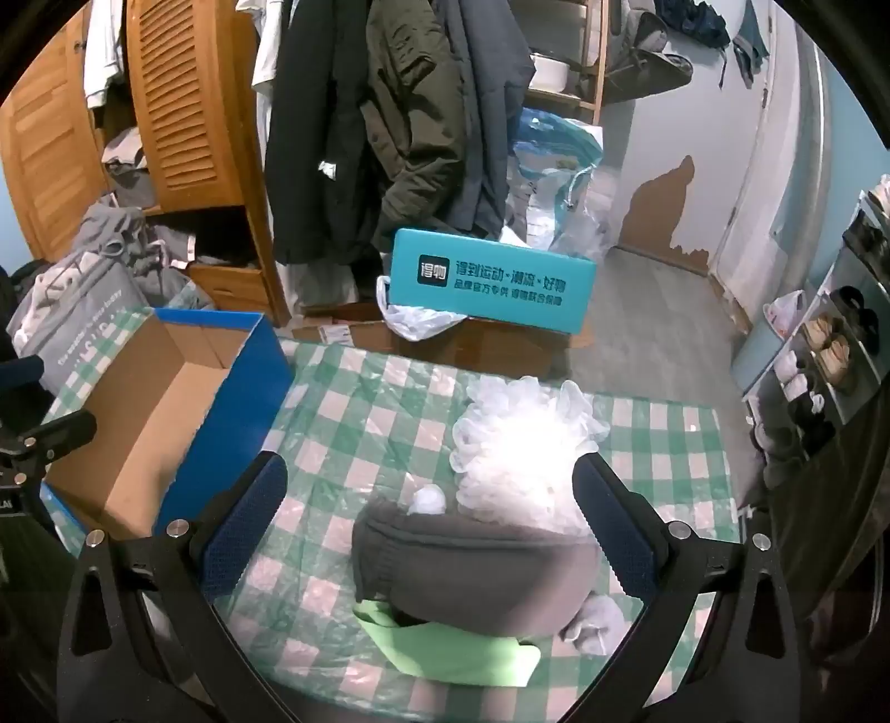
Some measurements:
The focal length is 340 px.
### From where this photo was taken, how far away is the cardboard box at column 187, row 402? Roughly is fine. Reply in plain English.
It's 40cm away.

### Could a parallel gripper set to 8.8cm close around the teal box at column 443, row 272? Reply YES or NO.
NO.

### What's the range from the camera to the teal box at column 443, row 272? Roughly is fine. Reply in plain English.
Depth: 56cm.

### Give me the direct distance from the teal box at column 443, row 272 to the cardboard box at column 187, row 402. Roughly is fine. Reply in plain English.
My estimate is 45cm.

